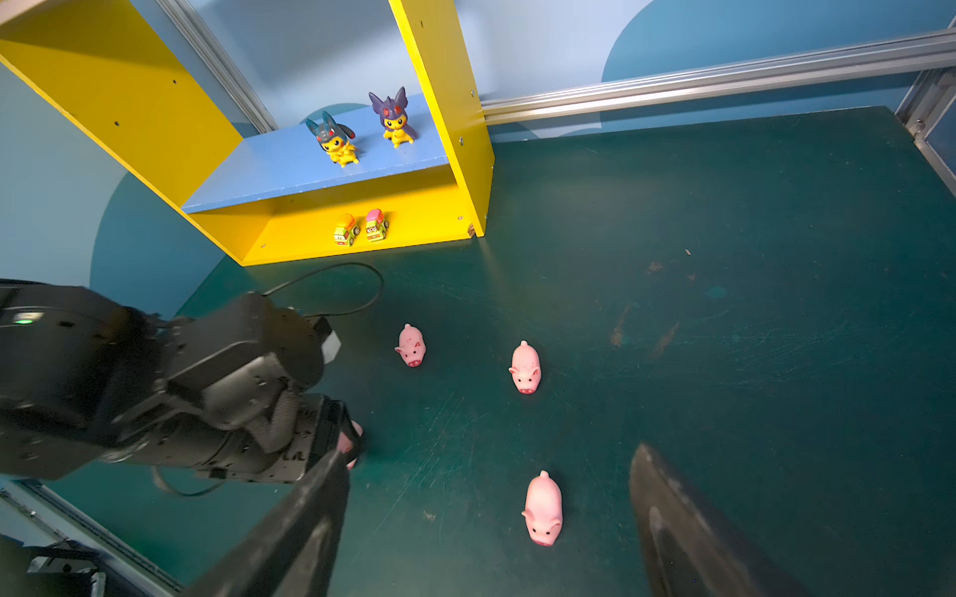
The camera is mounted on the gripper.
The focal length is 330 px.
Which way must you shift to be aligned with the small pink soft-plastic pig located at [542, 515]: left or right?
Right.
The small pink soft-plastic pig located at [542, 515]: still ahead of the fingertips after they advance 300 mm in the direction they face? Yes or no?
No
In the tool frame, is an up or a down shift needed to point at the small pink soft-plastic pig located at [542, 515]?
Down.
